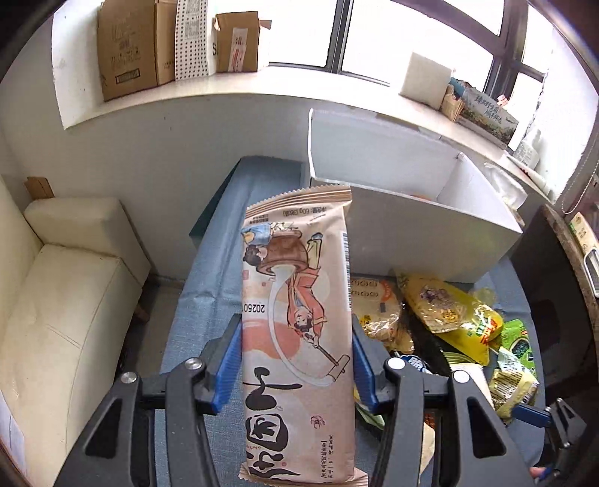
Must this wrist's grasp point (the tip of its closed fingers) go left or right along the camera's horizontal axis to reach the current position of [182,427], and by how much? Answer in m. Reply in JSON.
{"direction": "left", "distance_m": 0.032}

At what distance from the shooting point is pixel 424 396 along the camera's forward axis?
6.3 cm

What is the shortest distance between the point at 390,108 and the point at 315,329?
0.471 meters

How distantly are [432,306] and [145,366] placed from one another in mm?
870

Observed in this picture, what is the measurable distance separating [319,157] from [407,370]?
352mm

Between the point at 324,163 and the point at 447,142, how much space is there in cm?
25.8

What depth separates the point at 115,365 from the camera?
48.6 centimetres

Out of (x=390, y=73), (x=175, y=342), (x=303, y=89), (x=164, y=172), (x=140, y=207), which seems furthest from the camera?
(x=390, y=73)

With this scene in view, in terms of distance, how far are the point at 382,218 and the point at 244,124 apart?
0.314 metres

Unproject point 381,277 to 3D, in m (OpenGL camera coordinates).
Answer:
(0.106, -0.022, -0.269)

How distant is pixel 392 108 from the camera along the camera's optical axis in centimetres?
36.7

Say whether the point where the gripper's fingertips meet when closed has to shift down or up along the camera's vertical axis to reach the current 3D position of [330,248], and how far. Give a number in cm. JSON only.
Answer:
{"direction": "up", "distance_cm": 4.0}

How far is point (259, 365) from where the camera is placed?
9.7 centimetres

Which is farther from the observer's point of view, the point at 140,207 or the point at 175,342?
the point at 140,207

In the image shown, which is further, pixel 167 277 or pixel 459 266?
pixel 167 277

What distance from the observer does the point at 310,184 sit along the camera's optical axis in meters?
0.176

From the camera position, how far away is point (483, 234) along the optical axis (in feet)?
0.644

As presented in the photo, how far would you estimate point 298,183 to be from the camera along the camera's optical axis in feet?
1.208

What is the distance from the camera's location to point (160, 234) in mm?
612

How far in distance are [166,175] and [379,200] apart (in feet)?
1.561

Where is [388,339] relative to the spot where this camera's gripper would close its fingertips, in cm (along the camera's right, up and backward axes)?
(8.8, -4.0, -6.6)

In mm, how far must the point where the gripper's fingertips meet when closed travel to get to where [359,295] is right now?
118

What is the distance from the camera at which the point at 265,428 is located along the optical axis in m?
0.086

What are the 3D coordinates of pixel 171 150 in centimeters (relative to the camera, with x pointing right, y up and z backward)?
(-26.1, 23.1, -39.4)

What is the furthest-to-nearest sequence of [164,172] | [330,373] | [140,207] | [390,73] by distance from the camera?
[390,73] > [140,207] > [164,172] > [330,373]

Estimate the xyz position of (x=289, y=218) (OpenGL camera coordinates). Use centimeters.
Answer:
(-0.3, 2.4, -13.0)

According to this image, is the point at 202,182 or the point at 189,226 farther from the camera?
the point at 189,226
